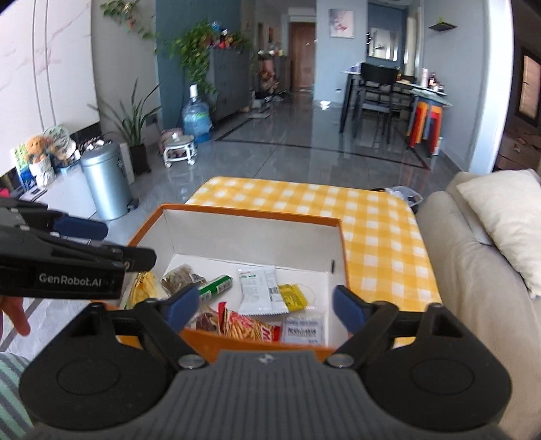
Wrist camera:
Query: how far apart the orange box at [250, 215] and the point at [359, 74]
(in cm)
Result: 265.4
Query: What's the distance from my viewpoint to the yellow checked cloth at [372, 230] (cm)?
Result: 52.8
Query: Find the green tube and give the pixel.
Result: [216, 286]
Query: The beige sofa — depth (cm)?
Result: 45.6
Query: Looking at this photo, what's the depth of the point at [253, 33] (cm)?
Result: 358.8
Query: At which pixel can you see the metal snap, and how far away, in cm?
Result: metal snap not found
